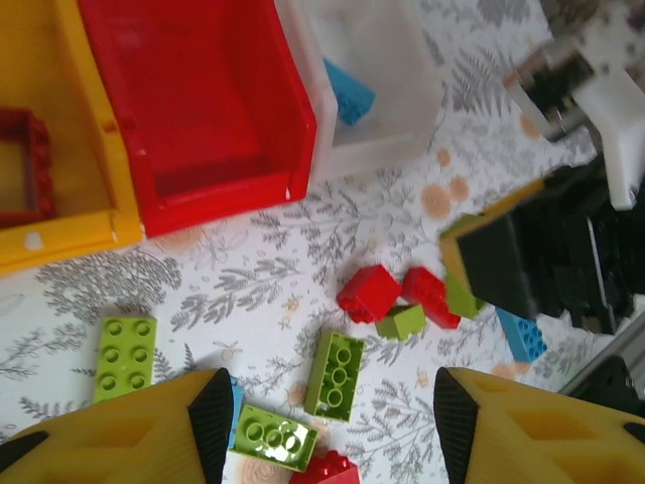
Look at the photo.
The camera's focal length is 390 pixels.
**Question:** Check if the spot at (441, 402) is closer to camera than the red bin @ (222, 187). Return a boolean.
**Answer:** true

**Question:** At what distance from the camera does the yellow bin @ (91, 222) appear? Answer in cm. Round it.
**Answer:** 22 cm

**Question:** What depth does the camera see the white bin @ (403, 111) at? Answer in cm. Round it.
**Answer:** 37 cm

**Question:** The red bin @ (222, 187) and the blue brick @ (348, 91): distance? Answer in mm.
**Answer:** 153 mm

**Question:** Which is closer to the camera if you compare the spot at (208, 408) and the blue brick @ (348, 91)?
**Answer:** the spot at (208, 408)

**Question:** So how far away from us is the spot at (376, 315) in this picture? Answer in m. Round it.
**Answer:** 0.32 m

